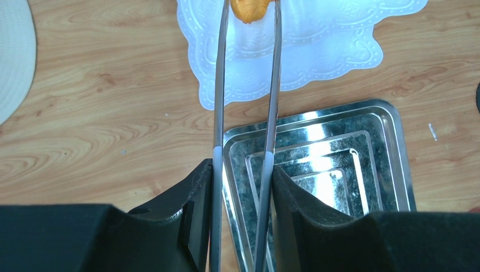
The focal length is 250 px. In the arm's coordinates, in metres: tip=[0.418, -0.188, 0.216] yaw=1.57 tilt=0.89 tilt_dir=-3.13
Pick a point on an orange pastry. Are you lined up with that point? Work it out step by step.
Orange pastry: at (247, 15)
Spot straight below the gripper: (247, 153)
Offset right in the picture ~ -0.002 m
Offset up in the picture ~ 0.178 m
Picture right, in the arm's axes = (cos(yaw), sin(yaw)) = (cos(1.57), sin(1.57)) = (0.001, 1.000)
Picture up, in the arm's axes = (-sin(yaw), cos(yaw)) = (-1.000, 0.001)
Move = offset right * picture right + offset up * picture up = -0.002 * (0.001, 1.000) + 0.178 * (-1.000, 0.001) = (-0.178, -0.002) m
New position = tip + move = (0.418, -0.188) + (-0.178, -0.002) = (0.240, -0.190) m
Length of the move = sqrt((-0.178)**2 + (-0.002)**2) = 0.178 m
Lined up (within 0.02 m)? 0.178 >= 0.02, so no
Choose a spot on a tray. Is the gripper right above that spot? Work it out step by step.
Tray: at (341, 152)
Spot straight below the gripper: (247, 153)
Offset right in the picture ~ 0.132 m
Offset up in the picture ~ 0.003 m
Picture right, in the arm's axes = (cos(yaw), sin(yaw)) = (cos(1.57), sin(1.57)) = (0.001, 1.000)
Picture up, in the arm's axes = (-sin(yaw), cos(yaw)) = (-1.000, 0.001)
Move = offset right * picture right + offset up * picture up = 0.132 * (0.001, 1.000) + 0.003 * (-1.000, 0.001) = (-0.003, 0.132) m
New position = tip + move = (0.418, -0.188) + (-0.003, 0.132) = (0.415, -0.056) m
Length of the move = sqrt((-0.003)**2 + 0.132**2) = 0.132 m
Lined up (within 0.02 m)? 0.132 >= 0.02, so no
